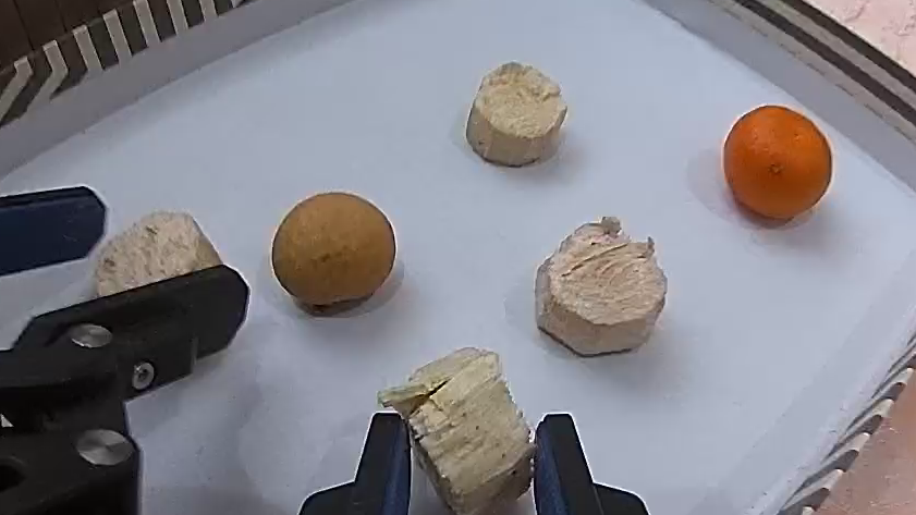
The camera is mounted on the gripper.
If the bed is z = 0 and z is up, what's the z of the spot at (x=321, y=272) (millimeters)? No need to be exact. 21
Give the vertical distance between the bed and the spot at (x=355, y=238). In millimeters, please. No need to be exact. 25
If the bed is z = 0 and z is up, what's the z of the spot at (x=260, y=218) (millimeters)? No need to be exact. 0
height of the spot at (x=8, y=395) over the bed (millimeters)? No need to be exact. 68
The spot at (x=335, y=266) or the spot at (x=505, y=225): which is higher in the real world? spot at (x=335, y=266)
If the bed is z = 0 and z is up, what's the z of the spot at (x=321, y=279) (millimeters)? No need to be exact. 19
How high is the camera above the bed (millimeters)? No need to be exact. 137
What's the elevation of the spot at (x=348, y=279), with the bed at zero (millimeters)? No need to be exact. 18
